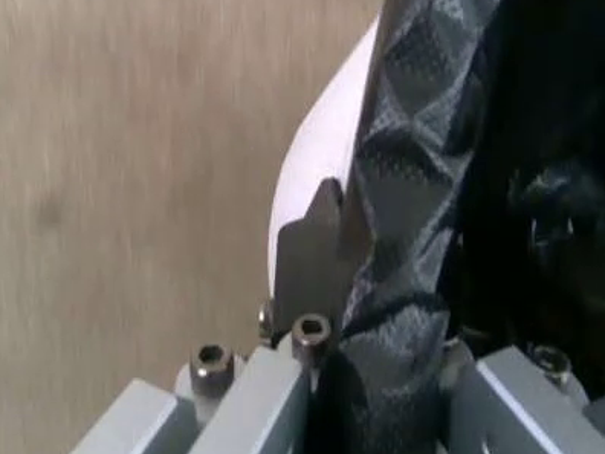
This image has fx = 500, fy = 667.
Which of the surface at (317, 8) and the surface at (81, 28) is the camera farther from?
surface at (317, 8)
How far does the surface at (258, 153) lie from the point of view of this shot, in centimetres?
46.2
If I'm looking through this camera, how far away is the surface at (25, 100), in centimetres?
38.2
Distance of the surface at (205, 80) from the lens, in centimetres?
45.3
